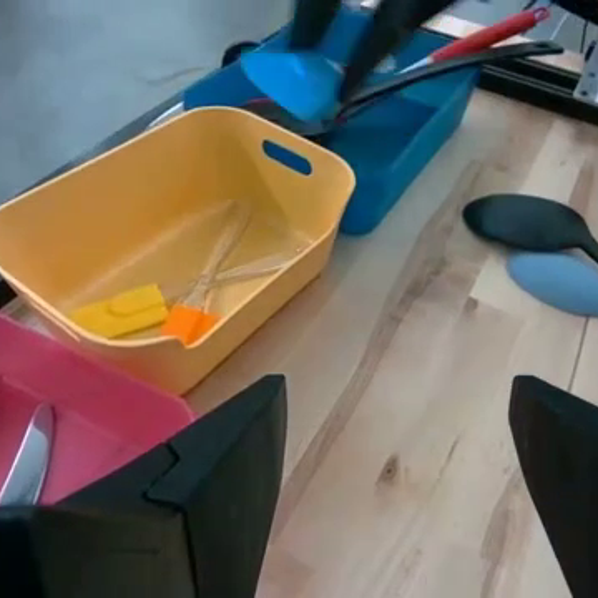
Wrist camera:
In the left-right direction, how far is the orange handle at 186,323 from the fingers?
left 4.7 in

Still short of the orange handle at 186,323 after the jaws advance 4.1 in straight ahead?
yes

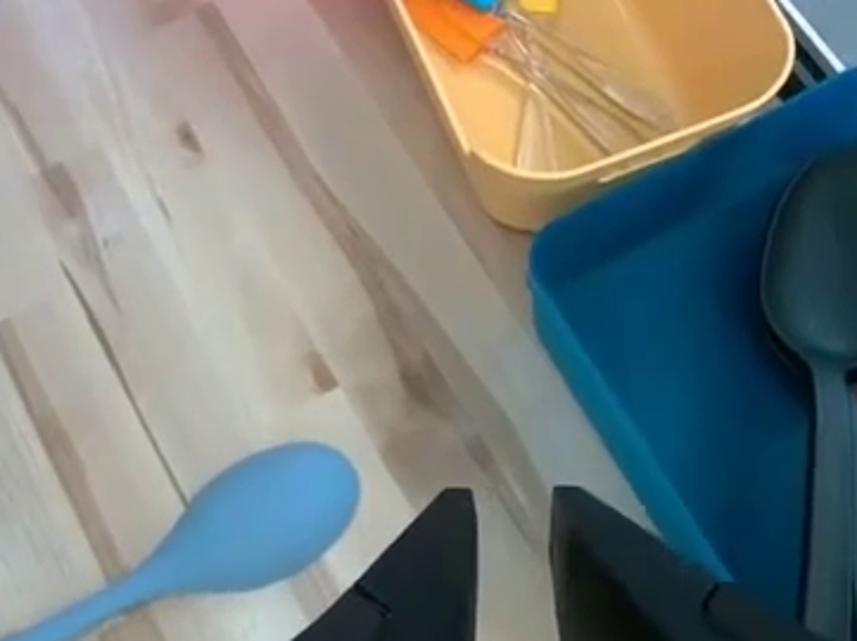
In the left-right direction, how far is the black spoon at 848,259 from the fingers?
right 6.4 in

Still short of the black spoon at 848,259 after the jaws advance 6 in straight ahead?
yes

